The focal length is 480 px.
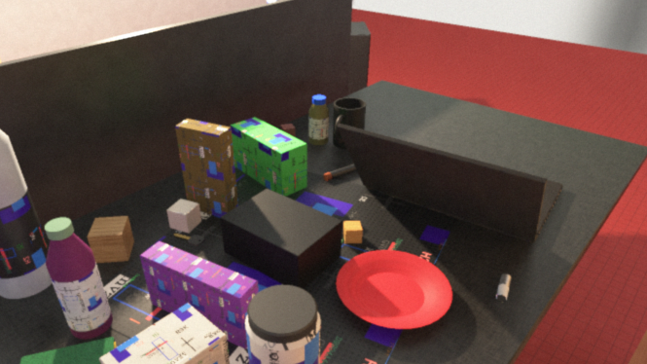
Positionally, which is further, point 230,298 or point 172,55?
point 172,55

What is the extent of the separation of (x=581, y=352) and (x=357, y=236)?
107.7cm

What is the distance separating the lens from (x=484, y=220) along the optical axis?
85.3 centimetres

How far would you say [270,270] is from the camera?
736 millimetres

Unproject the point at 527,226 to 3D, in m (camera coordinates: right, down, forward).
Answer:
(0.325, 0.071, 0.794)

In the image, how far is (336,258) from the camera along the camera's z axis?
0.78 m

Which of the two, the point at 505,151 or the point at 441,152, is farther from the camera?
the point at 505,151

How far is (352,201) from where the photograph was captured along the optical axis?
3.084 ft

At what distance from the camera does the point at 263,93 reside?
4.445ft

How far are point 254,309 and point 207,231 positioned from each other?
0.37 m

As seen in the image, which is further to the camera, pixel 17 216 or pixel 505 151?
pixel 505 151

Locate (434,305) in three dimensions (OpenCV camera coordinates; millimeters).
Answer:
(156, 174, 689)

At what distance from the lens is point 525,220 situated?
0.78m

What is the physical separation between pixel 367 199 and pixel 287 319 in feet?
1.59

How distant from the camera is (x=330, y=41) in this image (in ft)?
4.96

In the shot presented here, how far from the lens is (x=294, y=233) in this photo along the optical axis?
2.390 ft

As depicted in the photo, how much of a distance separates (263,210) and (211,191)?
137 millimetres
